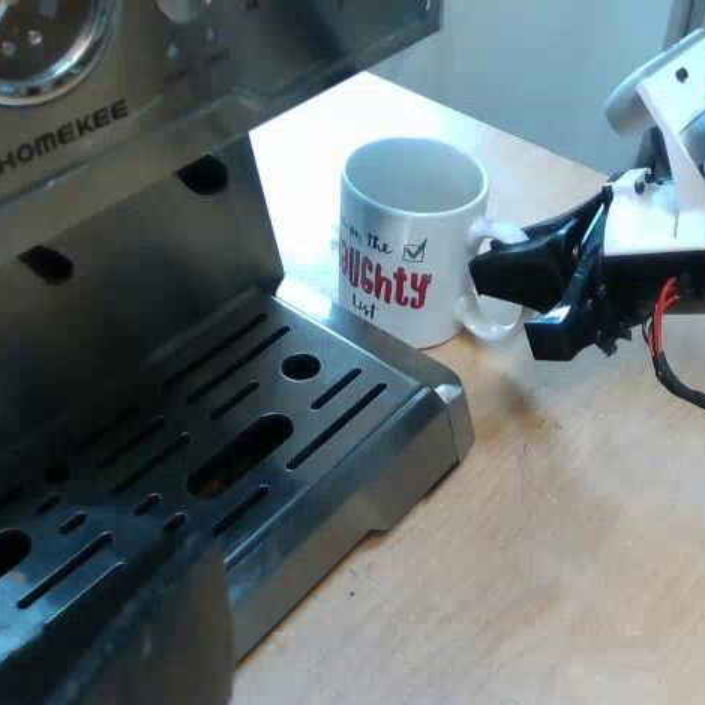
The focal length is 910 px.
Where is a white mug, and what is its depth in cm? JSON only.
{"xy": [410, 240], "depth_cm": 46.0}
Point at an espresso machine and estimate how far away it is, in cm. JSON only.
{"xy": [77, 135], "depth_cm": 21.8}
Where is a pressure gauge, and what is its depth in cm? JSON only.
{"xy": [32, 38], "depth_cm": 19.9}
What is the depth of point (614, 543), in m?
0.444
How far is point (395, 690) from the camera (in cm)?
38.3
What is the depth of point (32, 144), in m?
0.210
